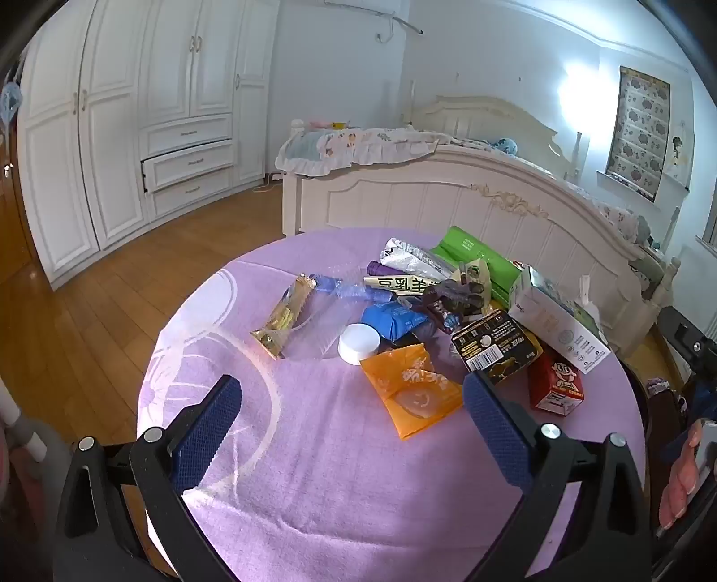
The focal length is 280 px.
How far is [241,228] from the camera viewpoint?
1.642 m

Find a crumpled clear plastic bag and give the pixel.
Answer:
[314,327]

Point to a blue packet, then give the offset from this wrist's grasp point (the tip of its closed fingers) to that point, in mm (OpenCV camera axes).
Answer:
[392,320], offset (33, -17, 96)

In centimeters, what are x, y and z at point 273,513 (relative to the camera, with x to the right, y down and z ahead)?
(-4.6, 12.4, 11.9)

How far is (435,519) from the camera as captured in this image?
0.124 m

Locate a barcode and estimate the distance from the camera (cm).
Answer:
[495, 347], 20.0 cm

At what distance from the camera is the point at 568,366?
20.4 cm

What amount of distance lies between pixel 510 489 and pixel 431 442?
7.3 centimetres

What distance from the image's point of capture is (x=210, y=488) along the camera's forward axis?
121 mm

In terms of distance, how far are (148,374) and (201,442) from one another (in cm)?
14.5

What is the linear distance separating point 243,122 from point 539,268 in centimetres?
243.8

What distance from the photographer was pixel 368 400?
19.7 centimetres

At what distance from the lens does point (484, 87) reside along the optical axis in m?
2.007

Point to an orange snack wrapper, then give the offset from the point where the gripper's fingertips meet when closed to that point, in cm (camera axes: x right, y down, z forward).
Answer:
(410, 394), offset (4.2, 3.4, 5.8)

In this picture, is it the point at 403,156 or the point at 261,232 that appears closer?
the point at 403,156

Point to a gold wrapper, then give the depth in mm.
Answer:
(285,320), 239 mm

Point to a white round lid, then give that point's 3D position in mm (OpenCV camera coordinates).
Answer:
(359,343), at (5, 35, 217)

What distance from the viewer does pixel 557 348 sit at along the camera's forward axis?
20.3cm

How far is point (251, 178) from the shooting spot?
2315mm

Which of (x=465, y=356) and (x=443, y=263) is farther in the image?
(x=443, y=263)

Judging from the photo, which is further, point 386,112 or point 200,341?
point 386,112

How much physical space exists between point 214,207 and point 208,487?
2.229 meters

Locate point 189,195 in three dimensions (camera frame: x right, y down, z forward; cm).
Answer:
(-126.4, -80.2, 175.7)
